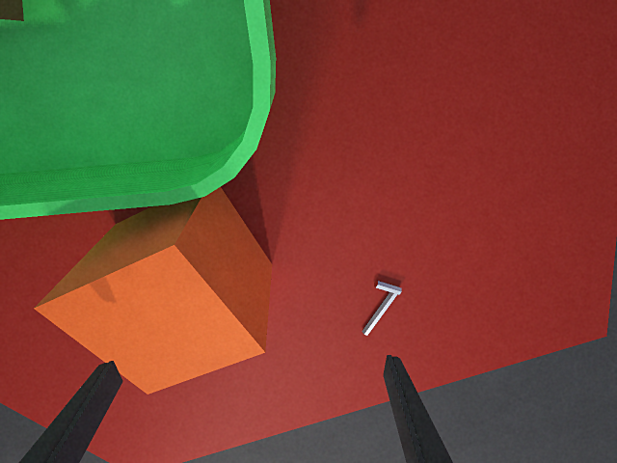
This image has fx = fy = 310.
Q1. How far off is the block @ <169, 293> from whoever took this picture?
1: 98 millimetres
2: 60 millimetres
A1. 1

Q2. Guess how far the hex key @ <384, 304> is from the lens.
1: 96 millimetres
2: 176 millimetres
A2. 2

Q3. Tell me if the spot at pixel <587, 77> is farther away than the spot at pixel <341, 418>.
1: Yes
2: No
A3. 2

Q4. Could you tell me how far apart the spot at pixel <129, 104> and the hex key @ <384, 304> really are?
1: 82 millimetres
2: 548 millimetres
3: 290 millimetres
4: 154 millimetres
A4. 4

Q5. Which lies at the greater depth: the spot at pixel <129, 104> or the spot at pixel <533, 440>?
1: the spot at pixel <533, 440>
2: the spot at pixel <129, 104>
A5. 1

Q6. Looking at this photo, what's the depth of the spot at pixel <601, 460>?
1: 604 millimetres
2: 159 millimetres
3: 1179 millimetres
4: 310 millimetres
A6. 4

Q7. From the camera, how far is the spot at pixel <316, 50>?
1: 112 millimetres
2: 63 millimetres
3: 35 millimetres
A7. 1

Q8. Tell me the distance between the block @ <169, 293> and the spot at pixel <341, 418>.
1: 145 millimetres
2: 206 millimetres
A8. 2

